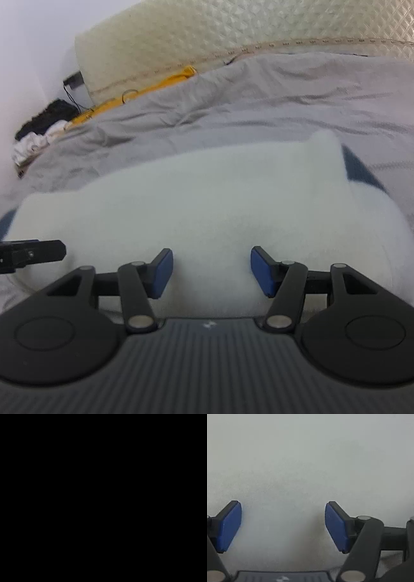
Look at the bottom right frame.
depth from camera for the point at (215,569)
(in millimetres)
about 67 mm
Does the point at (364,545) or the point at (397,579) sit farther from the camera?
the point at (364,545)
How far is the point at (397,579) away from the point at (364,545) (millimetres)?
about 24 mm
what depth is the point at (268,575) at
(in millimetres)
about 68 mm
